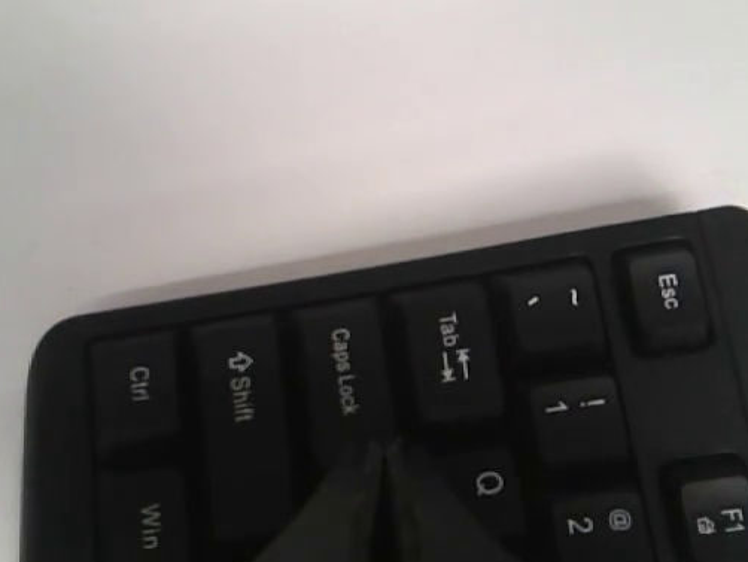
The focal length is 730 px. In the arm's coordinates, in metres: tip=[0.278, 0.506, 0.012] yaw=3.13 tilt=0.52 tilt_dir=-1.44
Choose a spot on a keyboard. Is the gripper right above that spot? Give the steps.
Keyboard: at (595, 383)
Spot straight below the gripper: (388, 520)
Offset right in the picture ~ 0.036 m
Offset up in the picture ~ 0.025 m
Picture right, in the arm's axes = (cos(yaw), sin(yaw)) = (cos(3.13), sin(3.13)) = (-1.000, 0.012)
Picture up, in the arm's axes = (-sin(yaw), cos(yaw)) = (-0.012, -1.000)
Move = offset right * picture right + offset up * picture up = 0.036 * (-1.000, 0.012) + 0.025 * (-0.012, -1.000) = (-0.036, -0.025) m
New position = tip + move = (0.278, 0.506) + (-0.036, -0.025) = (0.242, 0.481) m
Length of the move = sqrt((-0.036)**2 + (-0.025)**2) = 0.044 m
Lined up (within 0.02 m)? 0.044 >= 0.02, so no
